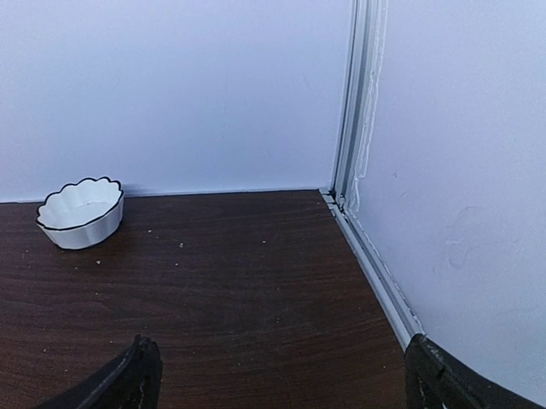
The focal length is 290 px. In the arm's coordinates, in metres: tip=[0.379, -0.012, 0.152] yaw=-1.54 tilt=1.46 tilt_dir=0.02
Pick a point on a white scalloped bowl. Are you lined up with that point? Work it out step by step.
White scalloped bowl: at (78, 216)
Where the gripper would land, going straight down: below the picture
Gap right in the picture: about -0.302 m
Gap up in the picture: about 0.259 m
Picture right, in the arm's axes = (cos(yaw), sin(yaw)) = (cos(-1.54), sin(-1.54)) = (0.031, -1.000)
Picture up, in the arm's axes = (-sin(yaw), cos(yaw)) = (1.000, 0.031)
Move = gap right * picture right + gap up * picture up = -0.302 * (0.031, -1.000) + 0.259 * (1.000, 0.031) = (0.250, 0.310) m
Target = tip + move = (0.379, -0.012) + (0.250, 0.310) = (0.629, 0.298) m
Length of the move = sqrt(0.250^2 + 0.310^2) = 0.398 m
Lined up (within 0.02 m)? 0.398 >= 0.02, so no
